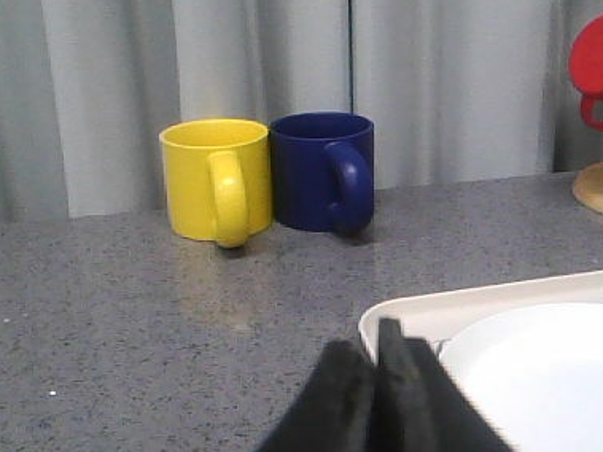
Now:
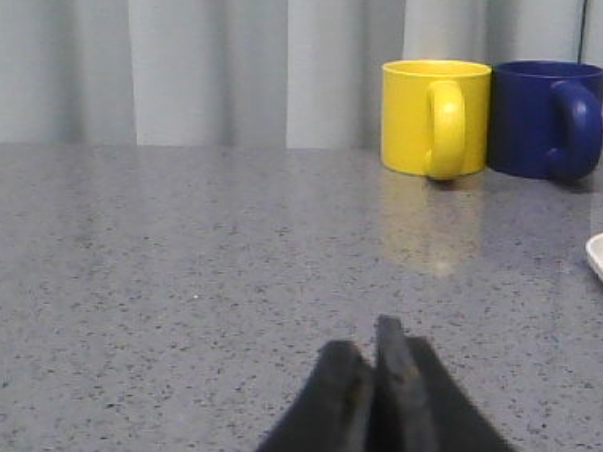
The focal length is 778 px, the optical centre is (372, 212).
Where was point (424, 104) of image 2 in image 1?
[204, 176]
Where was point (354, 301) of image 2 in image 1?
[142, 425]
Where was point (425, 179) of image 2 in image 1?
[214, 246]
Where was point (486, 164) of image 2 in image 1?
[273, 218]
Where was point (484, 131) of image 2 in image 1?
[267, 189]
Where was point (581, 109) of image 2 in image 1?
[351, 170]
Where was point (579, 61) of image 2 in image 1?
[352, 108]
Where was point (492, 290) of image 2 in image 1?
[276, 387]
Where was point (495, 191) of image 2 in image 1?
[282, 253]
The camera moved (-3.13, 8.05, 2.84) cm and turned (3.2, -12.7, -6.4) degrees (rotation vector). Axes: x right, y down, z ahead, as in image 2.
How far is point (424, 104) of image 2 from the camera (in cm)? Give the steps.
Same point in image 1: (204, 176)
Lens distortion: small
Corrected for the turn = (204, 176) rotated by (-3.2, 12.7, 6.4) degrees = (381, 211)
Shift in y = 211 − 104 = 107 px
Pixels from centre = 211 − 212 = -1 px
Depth = (focal length × move down − pixels from centre × move ahead) / shift = (778 × 8.05 − (-1) × 2.84) / 107 = (6262.9 − (-2.84)) / 107 = 6265.74 / 107 = 58.6 cm
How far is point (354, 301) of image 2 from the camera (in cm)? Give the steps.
Same point in image 1: (142, 425)
Lens distortion: small
Corrected for the turn = (142, 425) rotated by (-3.2, 12.7, 6.4) degrees = (295, 445)
Shift in y = 445 − 301 = 144 px
Pixels from centre = 445 − 212 = 233 px
Depth = (focal length × move down − pixels from centre × move ahead) / shift = (778 × 8.05 − 233 × 2.84) / 144 = (6262.9 − 661.72) / 144 = 5601.18 / 144 = 38.9 cm
